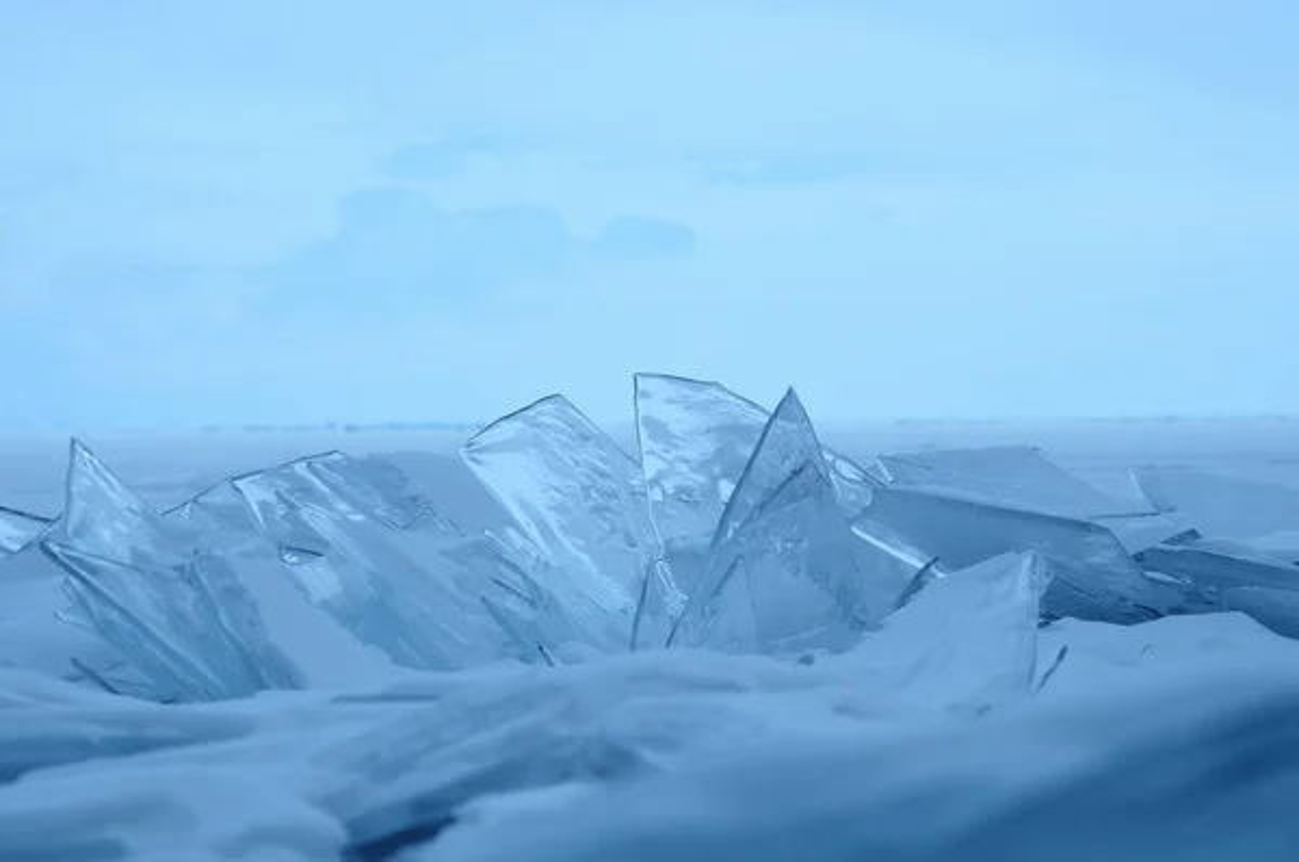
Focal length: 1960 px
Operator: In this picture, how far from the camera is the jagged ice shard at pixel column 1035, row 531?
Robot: 3.98 m.
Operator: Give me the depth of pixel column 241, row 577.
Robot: 3.79 m.
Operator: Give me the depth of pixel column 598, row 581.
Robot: 4.23 m.
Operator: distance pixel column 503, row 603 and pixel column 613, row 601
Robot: 0.26 m.
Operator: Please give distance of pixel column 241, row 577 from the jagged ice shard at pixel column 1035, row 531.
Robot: 1.59 m.
